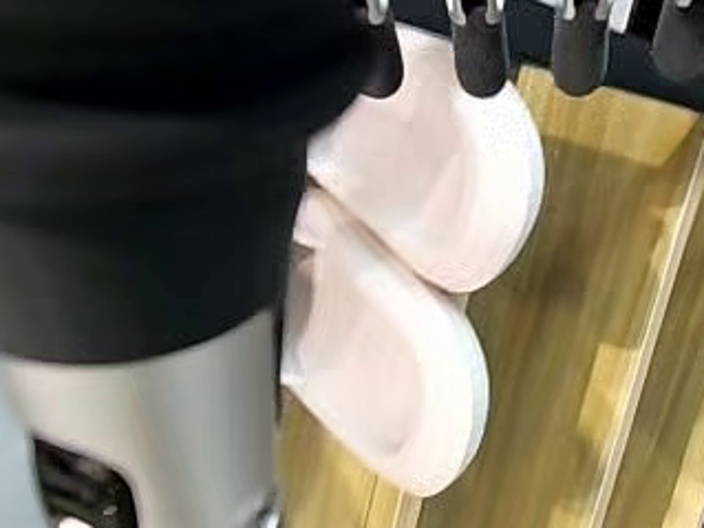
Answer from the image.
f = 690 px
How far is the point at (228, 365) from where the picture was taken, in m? 0.066
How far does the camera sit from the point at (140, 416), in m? 0.065
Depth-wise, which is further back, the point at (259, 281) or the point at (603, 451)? point at (603, 451)
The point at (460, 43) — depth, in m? 0.162
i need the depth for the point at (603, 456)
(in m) 0.466
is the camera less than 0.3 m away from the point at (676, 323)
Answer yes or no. No
